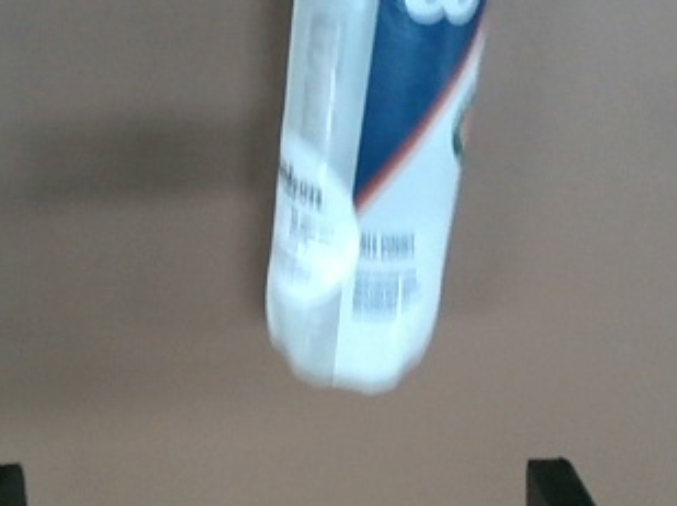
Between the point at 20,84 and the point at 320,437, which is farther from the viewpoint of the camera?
the point at 320,437

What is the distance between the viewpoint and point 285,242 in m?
0.341

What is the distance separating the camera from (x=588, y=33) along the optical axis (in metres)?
0.358

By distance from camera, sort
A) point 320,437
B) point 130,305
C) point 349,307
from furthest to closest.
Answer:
point 320,437 → point 130,305 → point 349,307

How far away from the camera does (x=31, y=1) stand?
1.137 feet

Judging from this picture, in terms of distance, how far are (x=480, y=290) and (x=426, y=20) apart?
0.170m

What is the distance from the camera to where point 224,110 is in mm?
372

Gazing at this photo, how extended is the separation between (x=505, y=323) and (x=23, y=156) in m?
0.243

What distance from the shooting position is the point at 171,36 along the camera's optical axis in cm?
35.5

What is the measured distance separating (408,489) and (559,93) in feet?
0.766

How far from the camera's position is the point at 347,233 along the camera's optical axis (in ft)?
1.064

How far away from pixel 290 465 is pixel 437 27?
0.271 metres

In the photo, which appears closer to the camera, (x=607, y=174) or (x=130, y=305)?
(x=607, y=174)

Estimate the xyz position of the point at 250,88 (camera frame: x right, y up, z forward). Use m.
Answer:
(-0.039, 0.072, 0.367)

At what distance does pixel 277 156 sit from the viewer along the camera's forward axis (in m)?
0.383

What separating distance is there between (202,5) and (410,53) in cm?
10.8

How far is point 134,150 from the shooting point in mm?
380

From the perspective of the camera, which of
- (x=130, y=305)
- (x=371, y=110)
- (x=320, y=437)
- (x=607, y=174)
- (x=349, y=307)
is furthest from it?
(x=320, y=437)

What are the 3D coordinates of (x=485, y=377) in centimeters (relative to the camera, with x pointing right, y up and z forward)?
(7.5, -6.3, 44.3)

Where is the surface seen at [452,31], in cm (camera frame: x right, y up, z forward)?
(4.0, 7.7, 28.9)

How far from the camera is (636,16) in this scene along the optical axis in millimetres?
355

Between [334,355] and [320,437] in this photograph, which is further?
[320,437]

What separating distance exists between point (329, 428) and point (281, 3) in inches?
8.84
